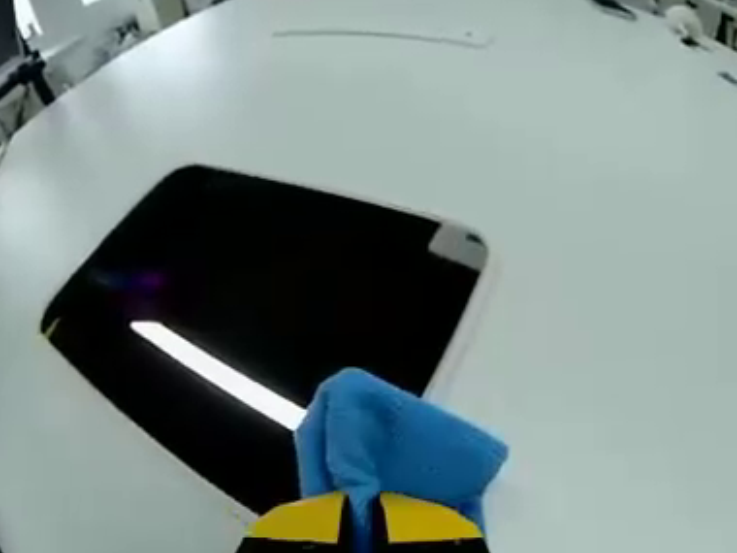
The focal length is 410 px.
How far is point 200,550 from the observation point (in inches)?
4.70

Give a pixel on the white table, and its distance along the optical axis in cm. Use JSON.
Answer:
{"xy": [629, 226], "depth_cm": 20.3}

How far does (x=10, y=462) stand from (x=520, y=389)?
261mm

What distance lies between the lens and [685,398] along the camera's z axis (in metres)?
0.14

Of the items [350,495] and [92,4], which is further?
[92,4]

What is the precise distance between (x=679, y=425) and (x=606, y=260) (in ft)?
0.30

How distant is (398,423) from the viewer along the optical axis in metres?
0.12

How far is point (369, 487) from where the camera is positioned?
10.7 centimetres

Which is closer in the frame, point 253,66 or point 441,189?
point 441,189

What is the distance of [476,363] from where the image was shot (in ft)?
0.53

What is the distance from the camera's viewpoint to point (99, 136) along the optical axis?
37.3cm

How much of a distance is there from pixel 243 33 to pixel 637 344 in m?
0.64

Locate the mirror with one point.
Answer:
(280,295)

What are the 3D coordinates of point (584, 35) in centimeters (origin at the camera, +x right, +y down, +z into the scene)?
(30.0, -33.8, 43.7)

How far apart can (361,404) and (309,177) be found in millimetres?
168

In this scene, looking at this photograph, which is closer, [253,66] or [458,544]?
[458,544]

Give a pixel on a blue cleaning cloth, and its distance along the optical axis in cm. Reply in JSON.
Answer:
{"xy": [392, 441], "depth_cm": 11.5}

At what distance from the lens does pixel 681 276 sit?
0.582 feet

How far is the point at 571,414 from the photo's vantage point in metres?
0.14

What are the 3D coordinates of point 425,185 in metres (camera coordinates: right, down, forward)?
(0.034, -0.054, 0.235)
